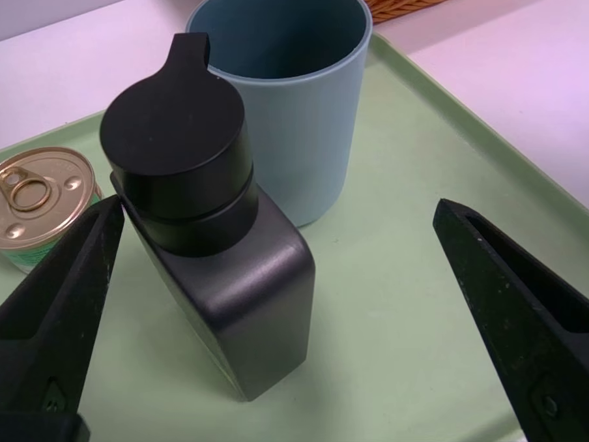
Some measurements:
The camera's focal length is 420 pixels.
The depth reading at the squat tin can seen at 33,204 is 20.3cm.
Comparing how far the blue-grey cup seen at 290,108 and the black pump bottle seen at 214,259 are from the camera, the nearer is the black pump bottle.
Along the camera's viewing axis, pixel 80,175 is 21.3cm out.
